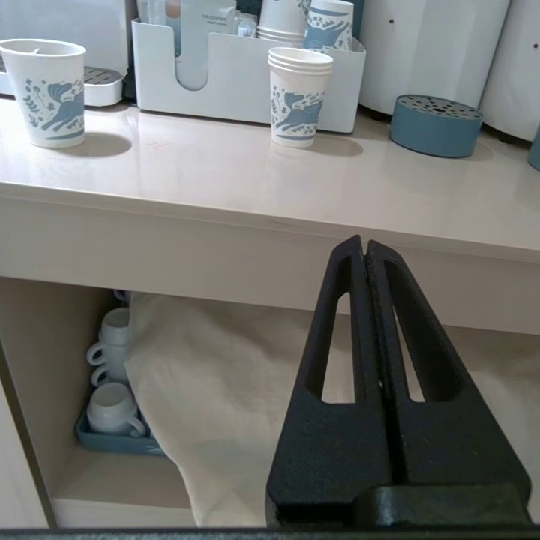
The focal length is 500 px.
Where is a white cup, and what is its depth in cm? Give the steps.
Position in the image: (323, 23)
Edge pixels: (307, 25), (351, 27)
Size in the image = sqrt((351 - 307)^2 + (27 - 25)^2) = 44 px
True size: about 5.4 cm
Depth = focal length * true size / size in the image = 500 * 5.4 / 44 = 61.4 cm
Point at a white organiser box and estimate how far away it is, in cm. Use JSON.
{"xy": [229, 98], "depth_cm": 62.1}
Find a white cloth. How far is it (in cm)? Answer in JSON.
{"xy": [213, 349], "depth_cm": 72.5}
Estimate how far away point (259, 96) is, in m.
0.621
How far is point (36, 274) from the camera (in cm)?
47.8
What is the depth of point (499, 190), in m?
0.571
